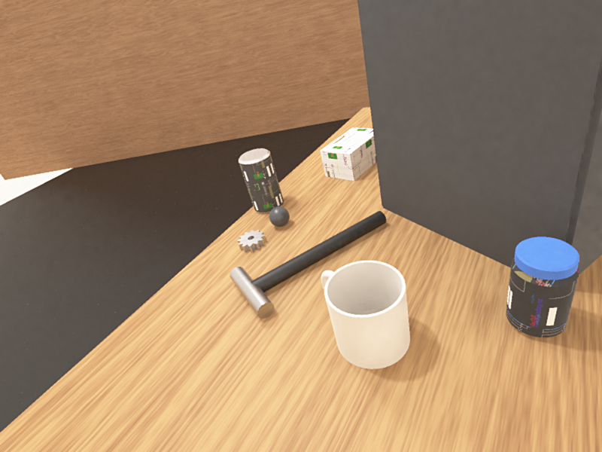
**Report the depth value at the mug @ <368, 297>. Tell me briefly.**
Depth: 49.0 cm.

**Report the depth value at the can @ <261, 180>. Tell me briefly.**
Depth: 74.3 cm.

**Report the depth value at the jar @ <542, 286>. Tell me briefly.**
Depth: 37.6 cm.

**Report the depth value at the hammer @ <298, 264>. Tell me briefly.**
Depth: 59.1 cm.

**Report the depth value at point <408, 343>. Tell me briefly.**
Depth: 44.4 cm.

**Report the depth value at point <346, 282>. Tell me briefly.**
Depth: 47.0 cm.

